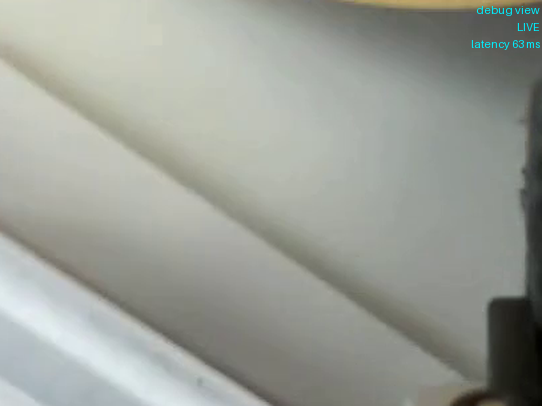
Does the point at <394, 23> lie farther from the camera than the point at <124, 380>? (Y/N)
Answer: Y
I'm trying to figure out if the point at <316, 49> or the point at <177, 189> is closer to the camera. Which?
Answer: the point at <177, 189>
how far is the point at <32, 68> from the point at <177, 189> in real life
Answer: 0.106 metres
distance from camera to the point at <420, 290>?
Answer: 0.484 metres
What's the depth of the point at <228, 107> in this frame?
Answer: 0.540 metres
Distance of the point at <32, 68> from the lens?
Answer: 0.539 metres
